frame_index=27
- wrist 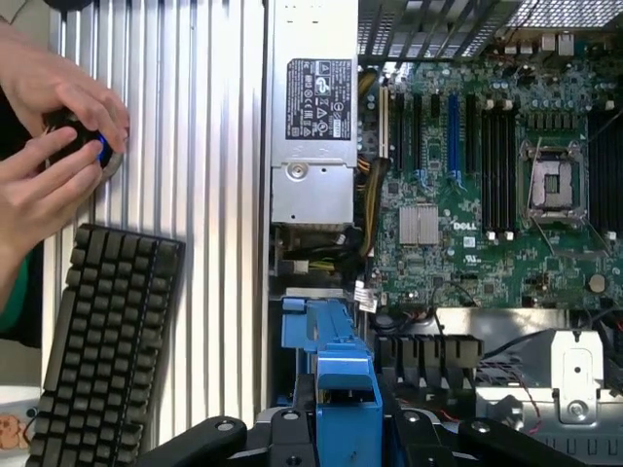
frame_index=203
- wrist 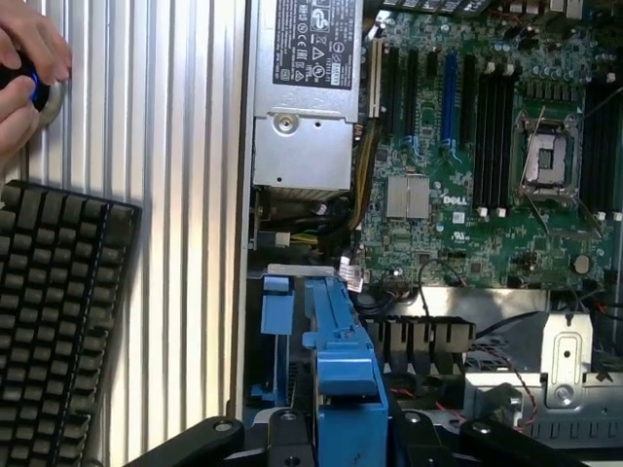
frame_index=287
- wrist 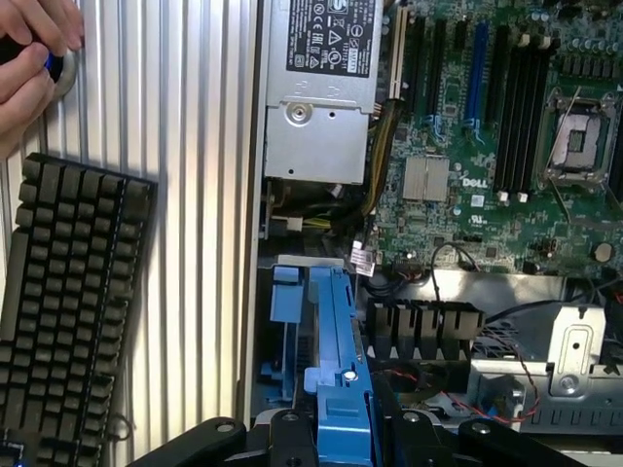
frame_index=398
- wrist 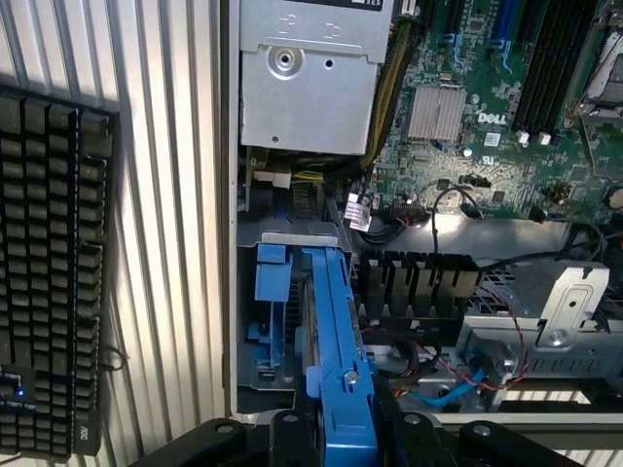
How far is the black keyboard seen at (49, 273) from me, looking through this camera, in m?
about 0.359 m
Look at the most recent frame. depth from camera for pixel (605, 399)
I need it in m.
about 0.350 m
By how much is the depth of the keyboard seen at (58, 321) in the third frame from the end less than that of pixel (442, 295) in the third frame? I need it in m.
0.057 m
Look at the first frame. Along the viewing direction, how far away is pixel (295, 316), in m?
about 0.295 m
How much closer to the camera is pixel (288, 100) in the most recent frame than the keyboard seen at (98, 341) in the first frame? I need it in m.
0.241 m
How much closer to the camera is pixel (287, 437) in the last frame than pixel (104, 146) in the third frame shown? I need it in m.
0.299 m
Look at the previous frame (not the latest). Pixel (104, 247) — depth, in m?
about 0.365 m
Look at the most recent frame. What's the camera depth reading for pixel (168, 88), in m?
about 0.325 m
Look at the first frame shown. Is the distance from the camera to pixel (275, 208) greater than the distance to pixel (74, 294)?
nope
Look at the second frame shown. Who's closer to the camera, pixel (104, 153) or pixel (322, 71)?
pixel (322, 71)
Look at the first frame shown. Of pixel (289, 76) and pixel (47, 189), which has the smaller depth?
pixel (289, 76)
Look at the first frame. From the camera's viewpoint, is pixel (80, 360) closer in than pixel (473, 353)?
nope
